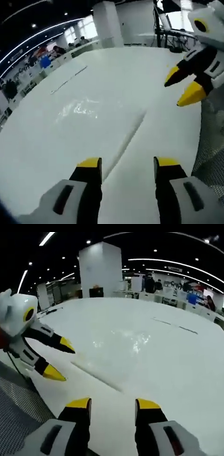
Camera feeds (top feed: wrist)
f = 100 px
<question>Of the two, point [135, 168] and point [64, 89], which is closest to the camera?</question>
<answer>Point [135, 168]</answer>
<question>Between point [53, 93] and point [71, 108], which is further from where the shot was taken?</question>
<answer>Point [53, 93]</answer>
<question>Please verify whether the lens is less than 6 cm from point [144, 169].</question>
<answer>No</answer>
